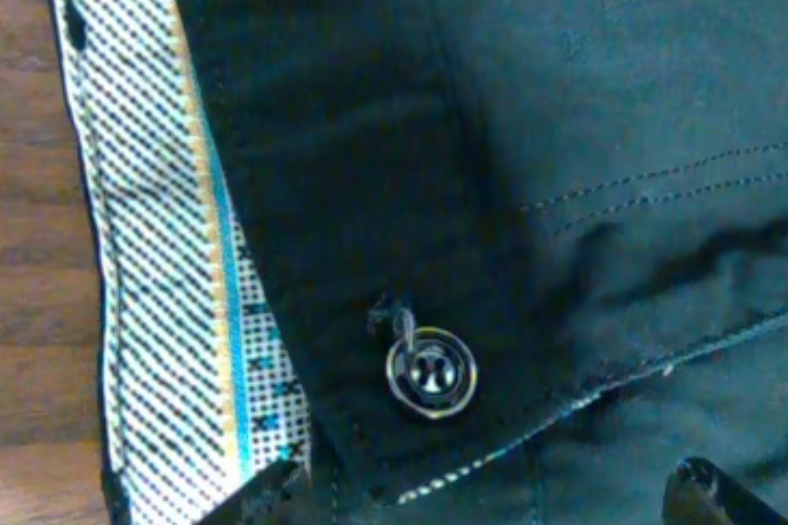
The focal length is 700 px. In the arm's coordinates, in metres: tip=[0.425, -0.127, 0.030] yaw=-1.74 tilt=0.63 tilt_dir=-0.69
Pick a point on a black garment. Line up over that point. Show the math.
Black garment: at (717, 115)
Going straight down, the gripper lands at: (447, 465)
Offset right in the picture: about 0.063 m
Offset up in the picture: about 0.067 m
Picture right, in the arm's axes = (cos(yaw), sin(yaw)) = (cos(-1.74), sin(-1.74)) = (-0.168, -0.986)
Picture up, in the arm's axes = (-sin(yaw), cos(yaw)) = (0.986, -0.168)
Move = offset right * picture right + offset up * picture up = 0.063 * (-0.168, -0.986) + 0.067 * (0.986, -0.168) = (0.055, -0.073) m
New position = tip + move = (0.425, -0.127) + (0.055, -0.073) = (0.480, -0.200) m
Length of the move = sqrt(0.055^2 + (-0.073)^2) = 0.091 m
Lined up to begin with (within 0.02 m)? 0.091 >= 0.02, so no
